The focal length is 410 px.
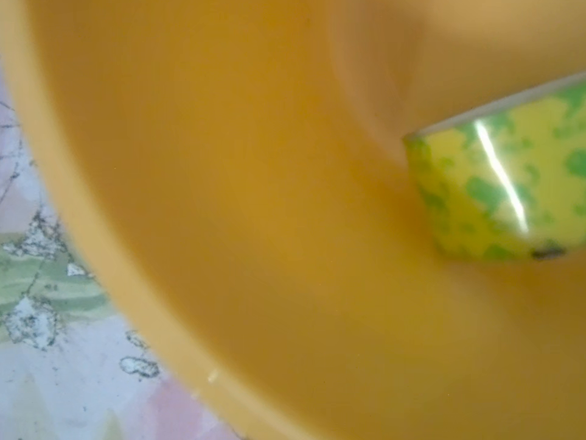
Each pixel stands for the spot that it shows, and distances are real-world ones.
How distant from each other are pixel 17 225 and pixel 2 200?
0.033 feet

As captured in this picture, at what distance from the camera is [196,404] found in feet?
0.460

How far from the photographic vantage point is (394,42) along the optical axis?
0.086 m

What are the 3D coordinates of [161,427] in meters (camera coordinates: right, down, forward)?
(-0.041, 0.061, 0.149)

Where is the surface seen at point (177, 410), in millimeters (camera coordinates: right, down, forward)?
(-34, 55, 144)

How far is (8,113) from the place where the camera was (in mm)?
154

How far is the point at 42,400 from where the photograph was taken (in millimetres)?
174

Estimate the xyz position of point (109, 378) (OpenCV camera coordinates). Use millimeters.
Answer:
(-59, 48, 156)

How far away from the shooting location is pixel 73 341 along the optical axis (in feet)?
0.527

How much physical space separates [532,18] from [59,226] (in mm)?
153

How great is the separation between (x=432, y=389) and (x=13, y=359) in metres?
0.174

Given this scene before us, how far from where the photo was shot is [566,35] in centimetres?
7.2

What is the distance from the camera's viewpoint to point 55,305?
0.161 m

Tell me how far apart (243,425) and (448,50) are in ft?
0.247

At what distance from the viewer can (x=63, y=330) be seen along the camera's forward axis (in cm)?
16.2

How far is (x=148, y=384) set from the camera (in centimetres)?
14.8

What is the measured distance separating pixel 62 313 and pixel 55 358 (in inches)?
0.68
